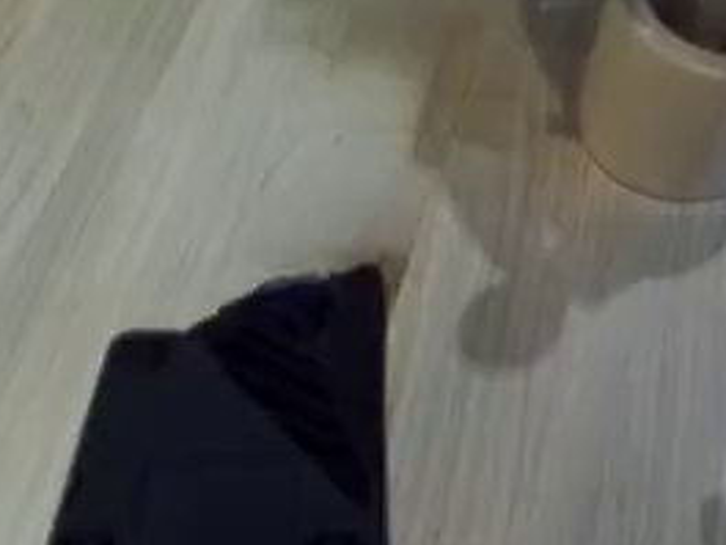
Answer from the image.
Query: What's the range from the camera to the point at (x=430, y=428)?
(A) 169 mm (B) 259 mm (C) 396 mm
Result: B
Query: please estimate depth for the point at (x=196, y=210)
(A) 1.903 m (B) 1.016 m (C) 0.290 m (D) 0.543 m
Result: C
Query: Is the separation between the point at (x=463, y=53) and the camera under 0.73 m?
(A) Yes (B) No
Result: A
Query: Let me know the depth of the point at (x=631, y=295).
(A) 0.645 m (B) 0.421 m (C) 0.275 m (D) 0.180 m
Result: C
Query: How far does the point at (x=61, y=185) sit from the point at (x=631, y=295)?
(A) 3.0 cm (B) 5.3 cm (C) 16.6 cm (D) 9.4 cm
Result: C
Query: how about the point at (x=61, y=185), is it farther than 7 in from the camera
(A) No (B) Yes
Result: B
